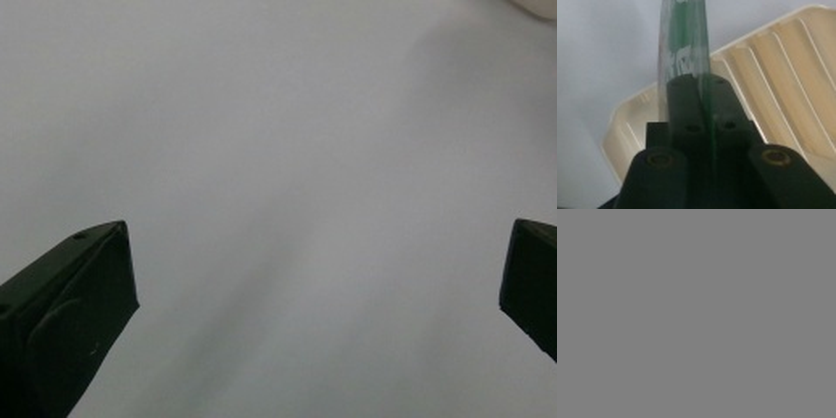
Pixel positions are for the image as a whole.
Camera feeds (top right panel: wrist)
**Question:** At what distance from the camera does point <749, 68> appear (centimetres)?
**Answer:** About 34.4 cm

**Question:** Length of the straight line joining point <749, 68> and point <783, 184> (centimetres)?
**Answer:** About 28.2 cm

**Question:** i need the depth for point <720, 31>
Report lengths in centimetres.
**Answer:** About 35.7 cm

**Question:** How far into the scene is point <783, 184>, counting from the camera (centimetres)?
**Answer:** About 6.8 cm

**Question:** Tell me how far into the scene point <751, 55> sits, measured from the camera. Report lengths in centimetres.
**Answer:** About 33.8 cm

